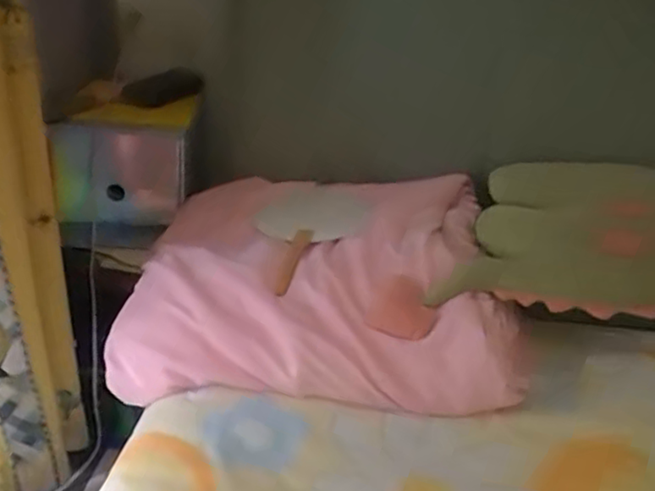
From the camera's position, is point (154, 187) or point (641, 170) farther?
point (154, 187)

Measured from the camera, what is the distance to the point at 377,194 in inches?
44.33

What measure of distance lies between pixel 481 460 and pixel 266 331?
306 millimetres

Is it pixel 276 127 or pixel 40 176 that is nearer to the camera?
pixel 40 176

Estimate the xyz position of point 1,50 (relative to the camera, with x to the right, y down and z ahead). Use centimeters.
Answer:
(-43.6, -26.1, 87.9)

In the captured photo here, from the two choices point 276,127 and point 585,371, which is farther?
point 276,127

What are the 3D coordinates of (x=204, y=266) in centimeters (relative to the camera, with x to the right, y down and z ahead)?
(-17.5, 2.9, 93.5)

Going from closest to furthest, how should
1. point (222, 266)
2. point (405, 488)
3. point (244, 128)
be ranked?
point (405, 488) < point (222, 266) < point (244, 128)

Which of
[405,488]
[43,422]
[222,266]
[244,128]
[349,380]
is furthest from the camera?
[244,128]

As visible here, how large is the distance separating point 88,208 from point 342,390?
645mm

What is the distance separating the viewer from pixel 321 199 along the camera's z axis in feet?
3.553

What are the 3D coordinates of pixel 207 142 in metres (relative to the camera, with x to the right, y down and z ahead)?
(-0.255, -0.219, 1.399)

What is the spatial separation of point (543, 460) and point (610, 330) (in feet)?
0.988

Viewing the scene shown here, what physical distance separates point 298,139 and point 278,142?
0.086m

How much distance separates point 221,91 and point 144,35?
10.79 inches

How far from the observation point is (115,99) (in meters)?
1.181

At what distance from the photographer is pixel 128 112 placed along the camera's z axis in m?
1.183

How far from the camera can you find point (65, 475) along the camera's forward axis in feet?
4.015

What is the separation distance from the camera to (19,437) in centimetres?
110.1

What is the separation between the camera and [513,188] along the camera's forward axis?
3.345 ft

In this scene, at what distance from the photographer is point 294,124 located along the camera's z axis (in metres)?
1.075

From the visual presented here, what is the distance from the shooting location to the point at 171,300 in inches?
34.97

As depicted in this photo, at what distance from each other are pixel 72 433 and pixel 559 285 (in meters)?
0.910
